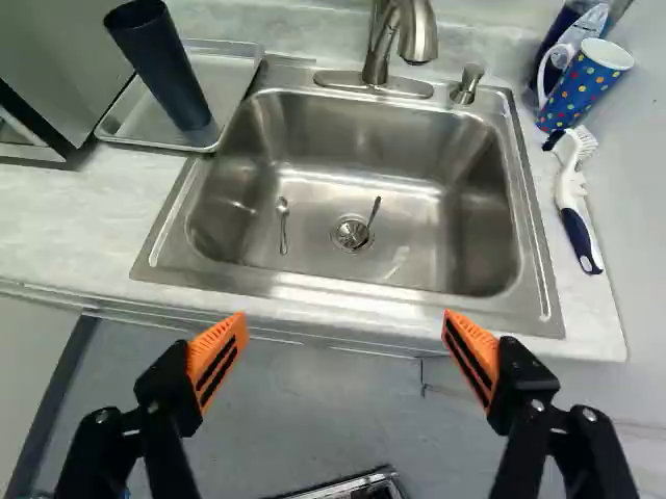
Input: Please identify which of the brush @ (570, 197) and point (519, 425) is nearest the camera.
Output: Point (519, 425) is in front.
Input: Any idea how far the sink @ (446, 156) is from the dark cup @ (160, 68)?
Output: Somewhere around 52.9cm.
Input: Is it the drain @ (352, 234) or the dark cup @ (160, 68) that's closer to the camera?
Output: The dark cup is nearer.
